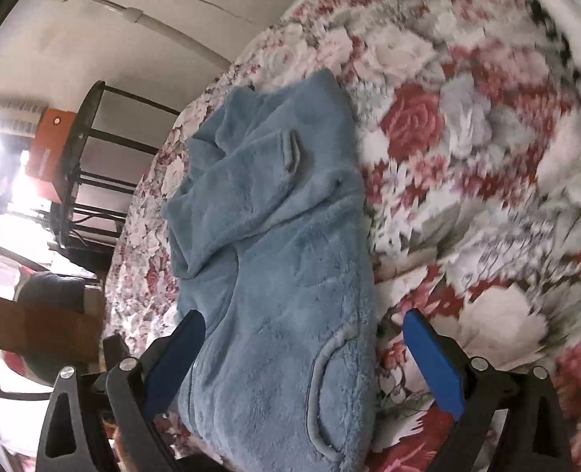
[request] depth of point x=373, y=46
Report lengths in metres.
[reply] 0.195 m.
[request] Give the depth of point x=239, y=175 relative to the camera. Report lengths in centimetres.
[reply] 29.0 cm.
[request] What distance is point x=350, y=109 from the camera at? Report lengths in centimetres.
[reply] 21.8 cm.
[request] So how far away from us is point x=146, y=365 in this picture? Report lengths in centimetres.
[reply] 6.6 cm.
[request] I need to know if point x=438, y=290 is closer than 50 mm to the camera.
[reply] No.
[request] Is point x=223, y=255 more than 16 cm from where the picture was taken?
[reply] Yes.
